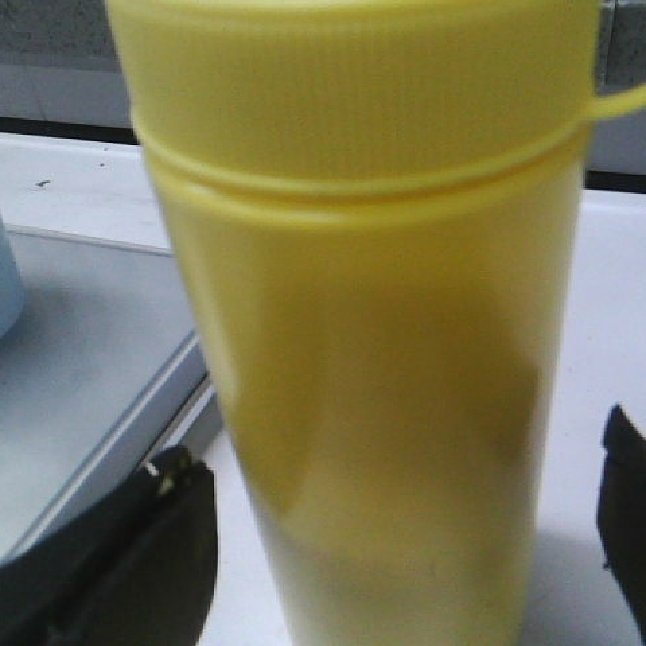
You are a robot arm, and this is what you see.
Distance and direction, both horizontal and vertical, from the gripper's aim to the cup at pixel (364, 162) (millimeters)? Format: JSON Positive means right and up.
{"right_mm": -6, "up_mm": 60}
